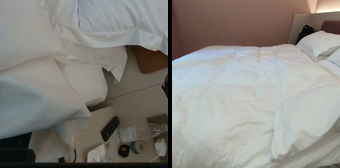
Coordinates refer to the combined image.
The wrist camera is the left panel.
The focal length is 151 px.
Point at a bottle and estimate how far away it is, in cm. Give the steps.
Location: (141, 132)
Edge pixels: (112, 136), (167, 127)
Span in pixels = sqrt((167 - 112)^2 + (136 - 127)^2) = 56 px
Real span ≈ 24.6 cm
Distance from the camera = focal length * real span / span in pixels = 151 * 24.6 / 56 = 66.3 cm
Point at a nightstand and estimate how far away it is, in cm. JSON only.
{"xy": [95, 130], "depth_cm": 60.9}
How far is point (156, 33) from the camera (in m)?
0.518
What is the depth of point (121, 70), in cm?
77.9
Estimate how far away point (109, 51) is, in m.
0.569
